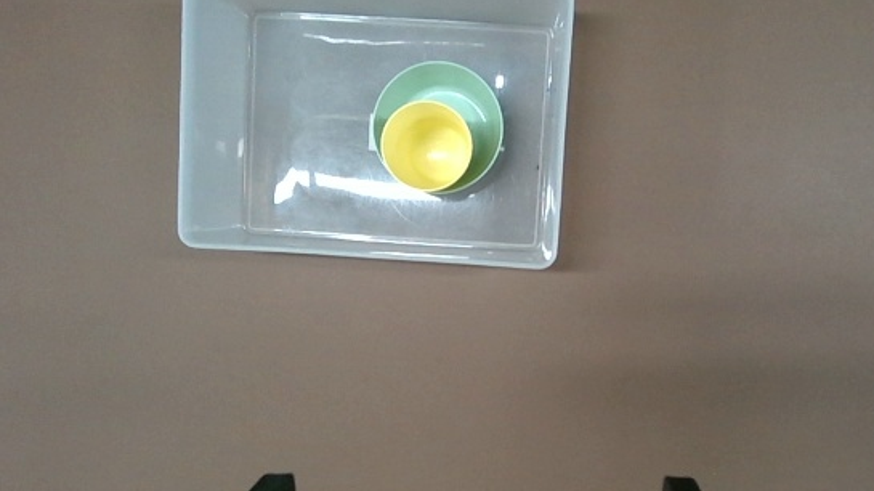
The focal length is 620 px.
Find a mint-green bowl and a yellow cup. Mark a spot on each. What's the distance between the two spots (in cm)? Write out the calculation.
Mint-green bowl: at (451, 84), depth ~ 59.3 cm
Yellow cup: at (425, 137), depth ~ 52.9 cm
Difference in the image plane ~ 6.7 cm
Depth difference = 59.3 - 52.9 = 6.4 cm
Straight-line distance = sqrt(difference in the image plane**2 + depth difference**2) = sqrt(6.7**2 + 6.4**2) = 9.3 cm
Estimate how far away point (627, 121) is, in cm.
60.6
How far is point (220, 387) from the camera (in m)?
0.631
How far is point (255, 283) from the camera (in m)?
0.622
